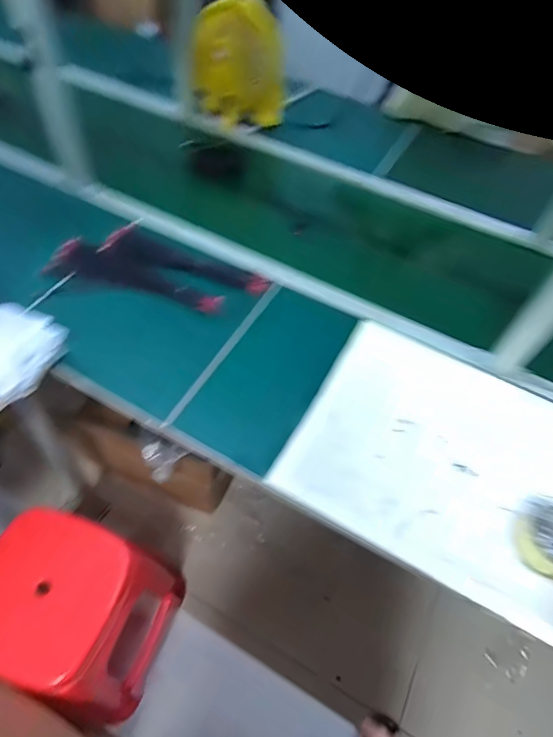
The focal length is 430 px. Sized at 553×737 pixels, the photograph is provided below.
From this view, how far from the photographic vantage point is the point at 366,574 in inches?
47.95

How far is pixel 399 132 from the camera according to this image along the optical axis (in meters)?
1.361

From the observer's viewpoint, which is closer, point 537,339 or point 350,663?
point 537,339

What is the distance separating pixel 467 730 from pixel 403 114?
68.35 inches

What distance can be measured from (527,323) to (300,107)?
0.963m

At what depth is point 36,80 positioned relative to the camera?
85.1cm

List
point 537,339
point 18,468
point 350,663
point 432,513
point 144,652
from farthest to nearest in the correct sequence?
1. point 18,468
2. point 350,663
3. point 144,652
4. point 537,339
5. point 432,513

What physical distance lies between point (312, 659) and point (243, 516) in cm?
43.8

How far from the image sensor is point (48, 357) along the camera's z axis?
68.8cm

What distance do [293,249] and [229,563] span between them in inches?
37.40

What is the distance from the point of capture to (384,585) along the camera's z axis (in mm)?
1198

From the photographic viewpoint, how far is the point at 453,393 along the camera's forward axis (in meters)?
0.762

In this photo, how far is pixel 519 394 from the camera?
0.793m

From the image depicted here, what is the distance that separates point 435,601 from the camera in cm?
119.0

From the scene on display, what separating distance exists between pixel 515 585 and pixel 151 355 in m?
0.675

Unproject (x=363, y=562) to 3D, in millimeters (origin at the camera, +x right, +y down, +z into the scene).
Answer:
(249, 563, 1229)

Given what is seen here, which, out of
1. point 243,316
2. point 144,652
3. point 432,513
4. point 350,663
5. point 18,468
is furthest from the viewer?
point 18,468

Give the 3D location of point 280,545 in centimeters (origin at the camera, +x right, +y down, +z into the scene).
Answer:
(1.2, 54.8, 130.4)

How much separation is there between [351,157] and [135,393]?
3.552 feet

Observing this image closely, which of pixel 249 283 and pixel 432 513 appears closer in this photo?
pixel 432 513

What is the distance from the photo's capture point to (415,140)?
4.455 feet

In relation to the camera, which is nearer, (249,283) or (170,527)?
(249,283)

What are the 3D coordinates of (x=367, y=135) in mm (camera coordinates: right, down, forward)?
(275, -714, 1372)
